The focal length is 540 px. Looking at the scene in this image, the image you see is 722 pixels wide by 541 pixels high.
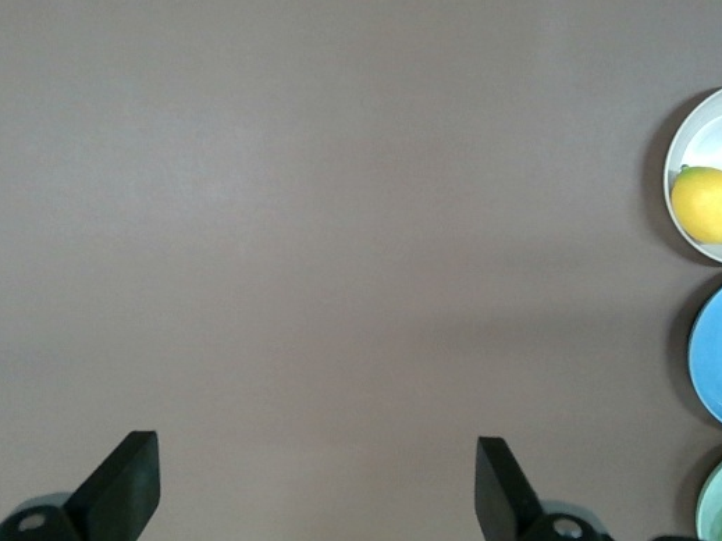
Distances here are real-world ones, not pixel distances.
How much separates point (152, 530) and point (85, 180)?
0.415 meters

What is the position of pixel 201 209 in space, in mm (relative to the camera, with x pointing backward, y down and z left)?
(-598, -69, 179)

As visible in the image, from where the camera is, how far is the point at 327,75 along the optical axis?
22.78 inches

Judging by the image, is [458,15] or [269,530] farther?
[269,530]

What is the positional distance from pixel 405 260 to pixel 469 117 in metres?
0.172

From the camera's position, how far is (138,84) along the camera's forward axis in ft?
1.892

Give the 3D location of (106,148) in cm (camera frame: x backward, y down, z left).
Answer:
(-58.5, -13.5, 28.1)

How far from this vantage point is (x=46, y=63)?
1.875 ft

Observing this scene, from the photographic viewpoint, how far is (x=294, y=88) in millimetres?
580

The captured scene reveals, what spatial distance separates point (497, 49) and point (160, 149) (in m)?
0.383

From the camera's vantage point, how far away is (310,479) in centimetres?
63.4

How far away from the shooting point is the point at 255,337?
0.615 m

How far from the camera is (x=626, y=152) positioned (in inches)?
23.42

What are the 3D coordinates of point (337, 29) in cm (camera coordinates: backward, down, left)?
(-57.2, -25.9, 2.6)

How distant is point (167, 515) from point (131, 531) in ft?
1.885

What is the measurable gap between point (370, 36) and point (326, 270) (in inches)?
10.18

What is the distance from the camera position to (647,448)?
631 mm

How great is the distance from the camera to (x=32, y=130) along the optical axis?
0.581 m

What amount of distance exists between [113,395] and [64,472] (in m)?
0.111
